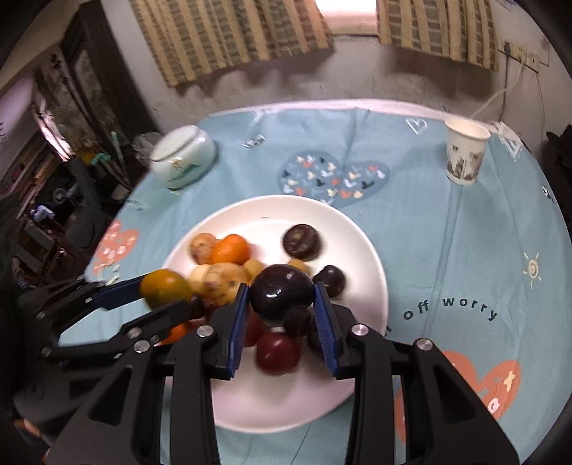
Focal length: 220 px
Suppose you stand behind the camera facing the same way. Which shoulder, right or left, is the yellow fruit near column 161, row 288 closer to?
=> left
Suppose the dark purple fruit near column 281, row 288 is moved to where the yellow fruit near column 161, row 288 now sits. Which way does it go in the image, left or right?
=> left
